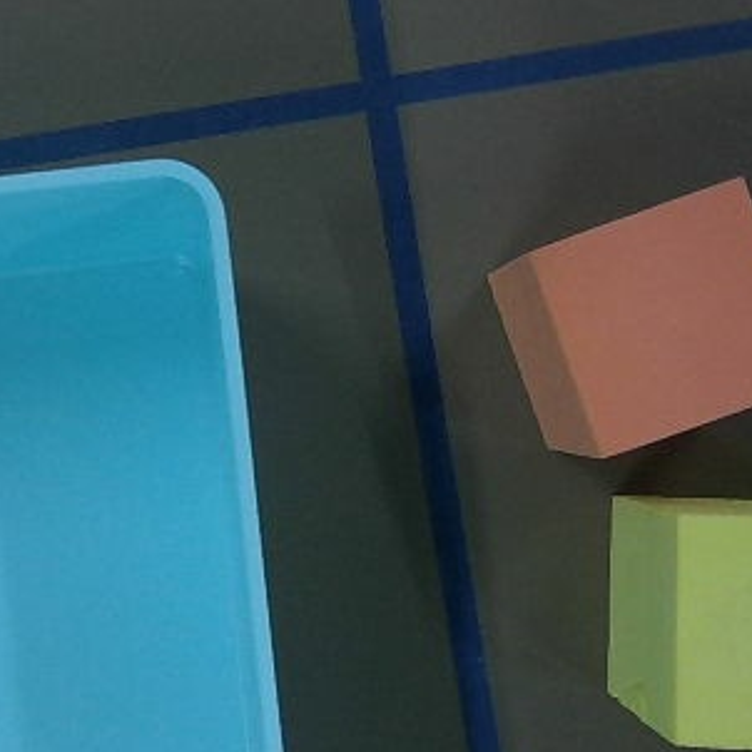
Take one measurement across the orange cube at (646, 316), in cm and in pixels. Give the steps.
Real size ~ 5.9 cm
Endpoints: (614, 223), (686, 427)
Size in the image = sqrt((686 - 614)**2 + (427 - 223)**2) = 216 px
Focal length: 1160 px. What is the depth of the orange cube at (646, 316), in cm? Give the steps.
Depth = focal length * real size / size in the image = 1160 * 5.9 / 216 = 31.7 cm
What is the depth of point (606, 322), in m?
0.318
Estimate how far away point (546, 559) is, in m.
0.376
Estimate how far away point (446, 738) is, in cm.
37.8
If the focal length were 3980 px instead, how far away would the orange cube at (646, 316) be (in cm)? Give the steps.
Depth = focal length * real size / size in the image = 3980 * 5.9 / 216 = 108.7 cm
